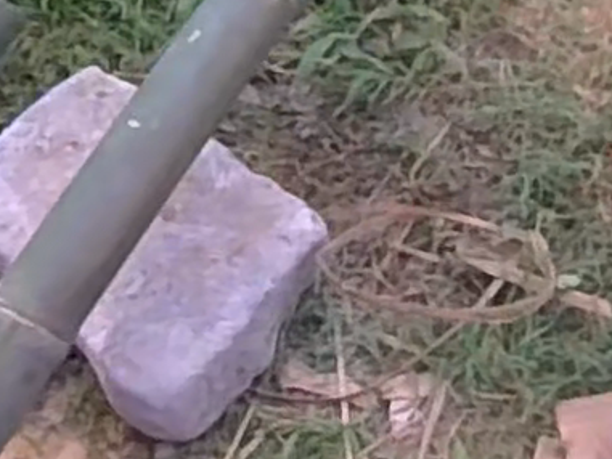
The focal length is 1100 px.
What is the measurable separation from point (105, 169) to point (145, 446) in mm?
245

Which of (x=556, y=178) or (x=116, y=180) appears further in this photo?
(x=556, y=178)

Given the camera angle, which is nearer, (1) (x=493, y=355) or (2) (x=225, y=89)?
(2) (x=225, y=89)

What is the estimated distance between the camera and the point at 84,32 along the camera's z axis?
97.4 centimetres

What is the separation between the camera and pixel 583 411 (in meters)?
0.803

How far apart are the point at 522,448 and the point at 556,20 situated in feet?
1.127

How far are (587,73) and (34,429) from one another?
0.501 metres

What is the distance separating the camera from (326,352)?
2.759 feet

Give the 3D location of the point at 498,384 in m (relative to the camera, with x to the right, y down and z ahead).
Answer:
(0.144, 0.115, 0.822)

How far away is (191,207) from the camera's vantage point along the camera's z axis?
813mm

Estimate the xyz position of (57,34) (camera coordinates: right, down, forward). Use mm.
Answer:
(-221, -173, 976)

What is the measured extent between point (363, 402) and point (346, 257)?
0.398 feet

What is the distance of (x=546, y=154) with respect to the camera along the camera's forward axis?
0.853 meters

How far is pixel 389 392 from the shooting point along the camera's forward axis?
827 millimetres

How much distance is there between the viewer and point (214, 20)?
2.336 feet

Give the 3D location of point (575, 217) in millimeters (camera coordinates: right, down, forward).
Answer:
(210, -9, 845)

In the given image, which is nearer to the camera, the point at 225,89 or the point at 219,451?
the point at 225,89

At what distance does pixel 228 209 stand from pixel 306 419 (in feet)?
0.536

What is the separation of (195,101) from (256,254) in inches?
5.39

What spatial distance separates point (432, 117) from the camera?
900mm

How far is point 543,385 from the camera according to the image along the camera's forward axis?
80.9cm
